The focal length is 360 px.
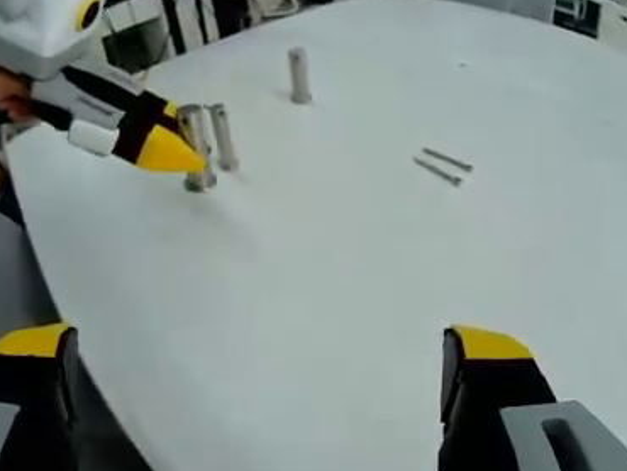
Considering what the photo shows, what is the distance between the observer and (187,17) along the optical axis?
1745 millimetres

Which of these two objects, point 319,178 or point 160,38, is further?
point 160,38

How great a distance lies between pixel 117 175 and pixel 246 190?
0.15 meters

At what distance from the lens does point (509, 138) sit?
337mm

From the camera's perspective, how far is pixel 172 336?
20.5cm

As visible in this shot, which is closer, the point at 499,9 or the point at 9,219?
the point at 9,219

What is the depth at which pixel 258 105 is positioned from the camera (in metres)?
0.41

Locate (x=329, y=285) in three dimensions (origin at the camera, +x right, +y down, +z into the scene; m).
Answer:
(0.011, 0.032, 0.231)

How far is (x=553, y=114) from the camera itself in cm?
37.1

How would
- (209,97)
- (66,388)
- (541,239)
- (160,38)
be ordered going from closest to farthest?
(66,388) → (541,239) → (209,97) → (160,38)

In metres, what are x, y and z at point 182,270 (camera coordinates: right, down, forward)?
(-0.091, 0.026, 0.241)

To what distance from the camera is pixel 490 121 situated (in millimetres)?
362

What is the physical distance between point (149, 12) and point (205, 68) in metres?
1.63

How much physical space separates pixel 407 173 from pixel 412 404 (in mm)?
197

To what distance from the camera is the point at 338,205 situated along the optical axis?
0.923ft

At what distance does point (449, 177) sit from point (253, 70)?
358mm

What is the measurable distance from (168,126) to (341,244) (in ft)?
0.49

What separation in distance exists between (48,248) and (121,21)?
6.292 feet

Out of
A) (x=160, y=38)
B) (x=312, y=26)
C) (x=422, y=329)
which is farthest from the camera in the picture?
(x=160, y=38)

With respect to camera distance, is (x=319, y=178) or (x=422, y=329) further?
(x=319, y=178)

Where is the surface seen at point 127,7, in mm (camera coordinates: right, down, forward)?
(-1000, -1251, 1495)

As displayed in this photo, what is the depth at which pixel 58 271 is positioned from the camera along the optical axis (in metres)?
0.24

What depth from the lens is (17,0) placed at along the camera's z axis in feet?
0.38
